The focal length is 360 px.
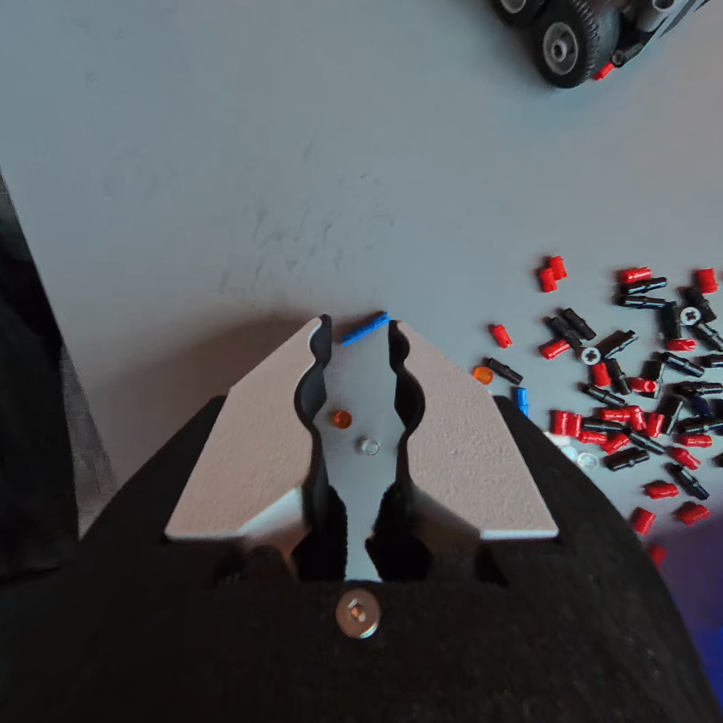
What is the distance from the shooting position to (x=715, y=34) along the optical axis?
151 millimetres

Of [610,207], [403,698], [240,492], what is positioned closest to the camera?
[403,698]

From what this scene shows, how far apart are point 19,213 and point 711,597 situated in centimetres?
36.2

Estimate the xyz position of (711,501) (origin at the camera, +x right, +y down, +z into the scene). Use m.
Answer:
(0.151, 0.060, 0.156)

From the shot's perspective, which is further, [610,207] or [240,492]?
[610,207]

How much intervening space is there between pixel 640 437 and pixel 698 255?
0.08m

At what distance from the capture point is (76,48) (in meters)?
0.17

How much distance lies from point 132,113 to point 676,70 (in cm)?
24.2

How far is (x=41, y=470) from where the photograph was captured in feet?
0.95

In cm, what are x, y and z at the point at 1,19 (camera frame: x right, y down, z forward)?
(-17.3, -16.4, 17.6)

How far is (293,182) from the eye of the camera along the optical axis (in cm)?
16.8

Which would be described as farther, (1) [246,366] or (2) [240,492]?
(1) [246,366]

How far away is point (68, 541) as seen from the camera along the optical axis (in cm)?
31.7

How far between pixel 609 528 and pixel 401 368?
2.34 inches

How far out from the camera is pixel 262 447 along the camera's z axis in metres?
0.08

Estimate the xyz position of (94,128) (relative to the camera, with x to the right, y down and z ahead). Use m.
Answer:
(-0.127, -0.110, 0.174)

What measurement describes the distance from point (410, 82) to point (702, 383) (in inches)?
7.11

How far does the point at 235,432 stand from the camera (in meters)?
0.08

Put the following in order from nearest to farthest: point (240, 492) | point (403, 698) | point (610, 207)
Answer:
point (403, 698), point (240, 492), point (610, 207)

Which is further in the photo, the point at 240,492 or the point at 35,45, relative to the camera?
the point at 35,45

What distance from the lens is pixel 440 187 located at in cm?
16.3

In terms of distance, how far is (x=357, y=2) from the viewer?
0.16 metres

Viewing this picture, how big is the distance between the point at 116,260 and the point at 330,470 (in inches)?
5.61
